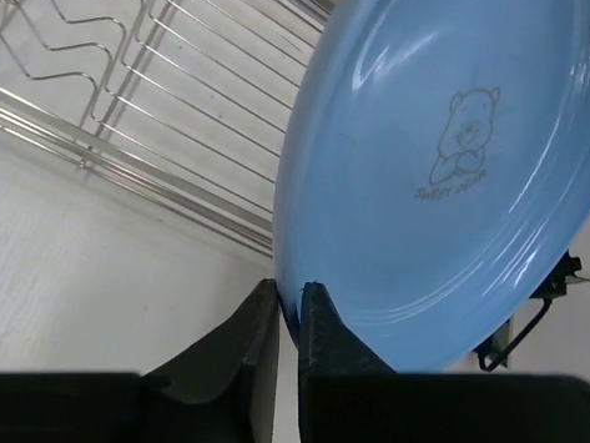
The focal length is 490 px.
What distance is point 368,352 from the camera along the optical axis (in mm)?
89

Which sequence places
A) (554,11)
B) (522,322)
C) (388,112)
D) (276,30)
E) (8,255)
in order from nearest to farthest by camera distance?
(388,112), (554,11), (8,255), (276,30), (522,322)

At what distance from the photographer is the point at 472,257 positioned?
223mm

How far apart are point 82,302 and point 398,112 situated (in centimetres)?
31.6

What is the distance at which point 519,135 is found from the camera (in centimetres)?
20.0

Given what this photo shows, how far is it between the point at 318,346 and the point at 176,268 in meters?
0.352

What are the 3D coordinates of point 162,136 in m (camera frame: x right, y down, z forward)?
(-0.121, -0.077, 0.455)

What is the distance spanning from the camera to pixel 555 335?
2.219 ft

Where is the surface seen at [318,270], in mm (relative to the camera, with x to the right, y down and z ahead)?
(8, 16, 157)

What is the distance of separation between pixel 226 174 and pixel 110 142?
0.353ft

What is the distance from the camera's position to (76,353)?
14.52 inches

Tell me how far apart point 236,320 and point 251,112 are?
16.83 inches

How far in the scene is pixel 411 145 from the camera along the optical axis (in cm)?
16.6

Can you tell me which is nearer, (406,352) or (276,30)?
(406,352)

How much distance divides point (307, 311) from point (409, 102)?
0.261 feet

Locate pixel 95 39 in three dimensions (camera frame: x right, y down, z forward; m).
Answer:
(-0.179, -0.163, 0.447)

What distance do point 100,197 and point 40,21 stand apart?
0.161 meters

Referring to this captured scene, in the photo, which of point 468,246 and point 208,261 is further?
point 208,261

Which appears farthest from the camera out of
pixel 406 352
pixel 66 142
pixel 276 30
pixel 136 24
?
pixel 276 30

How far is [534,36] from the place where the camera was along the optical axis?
0.578ft

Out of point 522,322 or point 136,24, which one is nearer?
point 136,24

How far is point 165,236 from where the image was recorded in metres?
0.430

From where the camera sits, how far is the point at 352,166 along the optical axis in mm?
150
